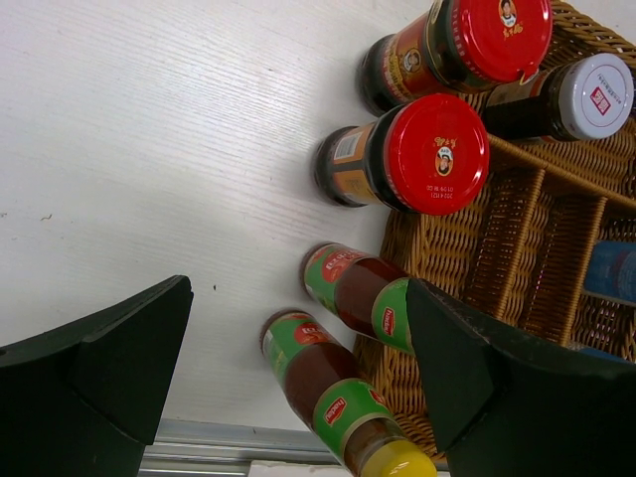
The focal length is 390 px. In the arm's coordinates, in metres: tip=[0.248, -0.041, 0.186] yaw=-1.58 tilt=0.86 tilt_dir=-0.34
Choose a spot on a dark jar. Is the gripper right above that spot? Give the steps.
Dark jar: at (418, 159)
Spot straight below the gripper: (228, 245)
Offset right in the picture ≈ 0.080 m
Offset up in the picture ≈ 0.056 m
Picture right, in the arm's axes = (cos(yaw), sin(yaw)) = (cos(-1.58), sin(-1.58)) = (-0.009, -1.000)
Picture up, in the arm's axes = (-sin(yaw), cos(yaw)) = (1.000, -0.009)
Move = offset right × picture right + offset up × picture up = 0.080 × (-0.009, -1.000) + 0.056 × (1.000, -0.009) = (0.055, -0.081) m
New position = tip + move = (0.248, -0.041) + (0.055, -0.081) = (0.303, -0.122) m
Distance to move = √(0.055² + (-0.081)²) = 0.098 m
Lined up (within 0.02 m)? 0.098 ≥ 0.02, so no
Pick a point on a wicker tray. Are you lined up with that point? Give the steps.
Wicker tray: at (511, 253)
Spot straight below the gripper: (228, 245)
Offset right in the picture ≈ 0.235 m
Offset up in the picture ≈ -0.009 m
Picture right, in the arm's axes = (cos(yaw), sin(yaw)) = (cos(-1.58), sin(-1.58)) = (-0.009, -1.000)
Picture up, in the arm's axes = (-sin(yaw), cos(yaw)) = (1.000, -0.009)
Move = offset right × picture right + offset up × picture up = 0.235 × (-0.009, -1.000) + (-0.009) × (1.000, -0.009) = (-0.011, -0.235) m
New position = tip + move = (0.248, -0.041) + (-0.011, -0.235) = (0.237, -0.276) m
Distance to move = √((-0.011)² + (-0.235)²) = 0.235 m
Lined up (within 0.02 m)? 0.235 ≥ 0.02, so no
